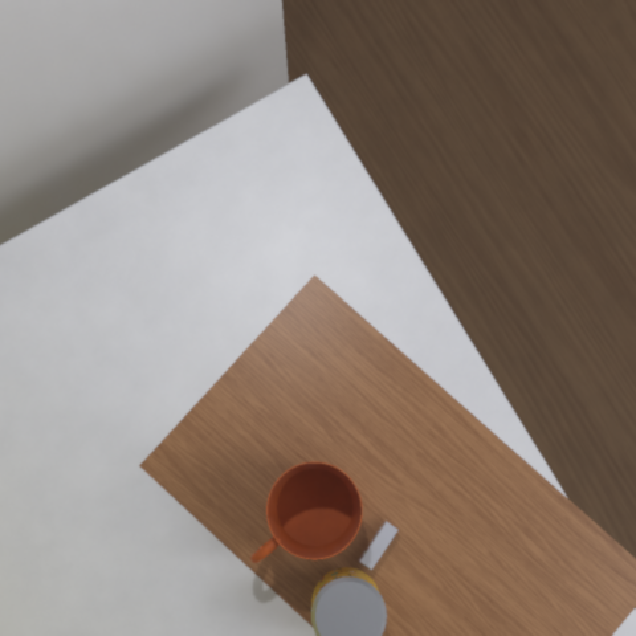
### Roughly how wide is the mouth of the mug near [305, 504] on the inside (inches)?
4 in

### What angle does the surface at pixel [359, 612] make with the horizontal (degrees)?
0 deg

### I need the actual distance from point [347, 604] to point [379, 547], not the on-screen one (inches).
4 in

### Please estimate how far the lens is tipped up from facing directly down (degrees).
9 deg

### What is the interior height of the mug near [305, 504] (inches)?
4 in

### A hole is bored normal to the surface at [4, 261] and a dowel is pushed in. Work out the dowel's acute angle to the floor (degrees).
90 deg

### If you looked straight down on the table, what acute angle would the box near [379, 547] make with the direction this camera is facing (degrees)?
35 deg

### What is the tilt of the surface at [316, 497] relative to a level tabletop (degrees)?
0 deg

